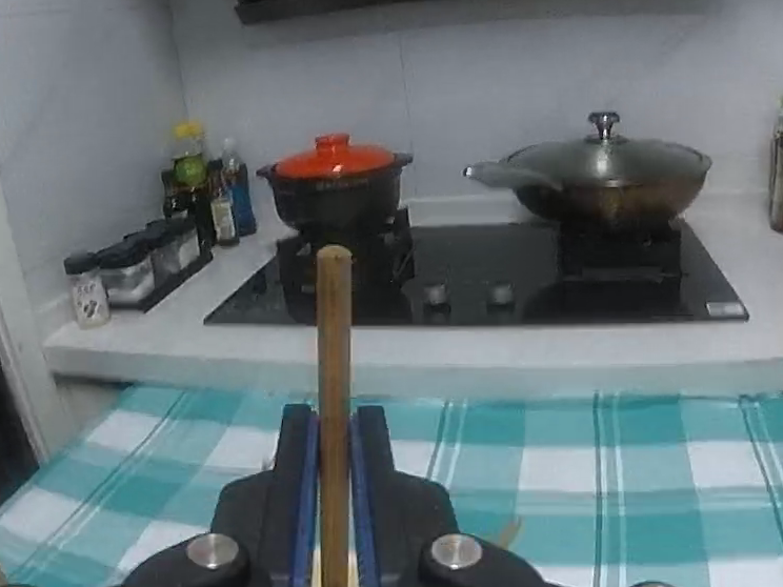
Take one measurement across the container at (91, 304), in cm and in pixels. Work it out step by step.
Physical span: about 11.5 cm
Opposite edges: (78, 253), (96, 326)
Span in pixels = sqrt((96 - 78)^2 + (326 - 253)^2) = 75 px
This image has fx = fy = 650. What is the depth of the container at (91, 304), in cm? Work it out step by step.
Distance = focal length * physical span / span in pixels = 650 * 11.5 / 75 = 99.7 cm
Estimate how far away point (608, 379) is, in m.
0.665
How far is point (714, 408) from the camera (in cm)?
61.5
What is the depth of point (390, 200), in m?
1.012
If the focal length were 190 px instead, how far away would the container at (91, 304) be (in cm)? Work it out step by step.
Distance = focal length * physical span / span in pixels = 190 * 11.5 / 75 = 29.1 cm
